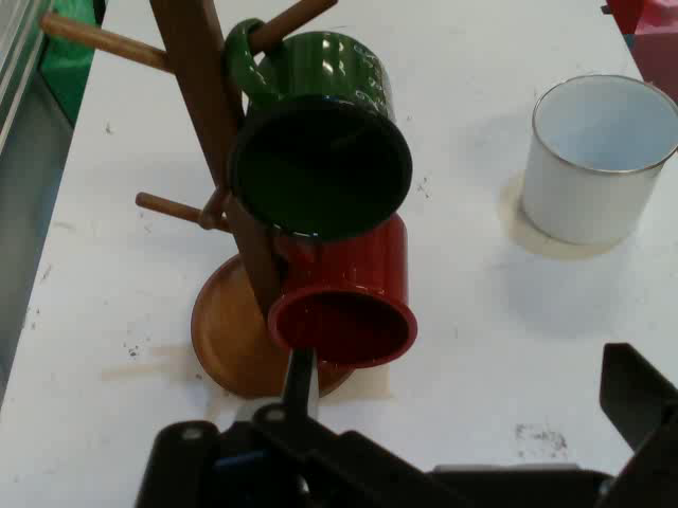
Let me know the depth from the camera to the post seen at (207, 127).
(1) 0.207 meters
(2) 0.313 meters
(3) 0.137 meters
(2)
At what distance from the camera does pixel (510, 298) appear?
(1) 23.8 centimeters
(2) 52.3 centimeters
(2)
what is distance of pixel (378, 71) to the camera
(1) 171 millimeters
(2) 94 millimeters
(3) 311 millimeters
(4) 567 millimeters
(3)
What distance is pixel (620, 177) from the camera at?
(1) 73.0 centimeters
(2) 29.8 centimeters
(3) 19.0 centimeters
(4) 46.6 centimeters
(4)
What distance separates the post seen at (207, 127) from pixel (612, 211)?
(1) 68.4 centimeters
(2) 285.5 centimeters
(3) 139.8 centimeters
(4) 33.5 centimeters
(4)
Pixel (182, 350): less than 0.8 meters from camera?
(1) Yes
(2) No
(1)
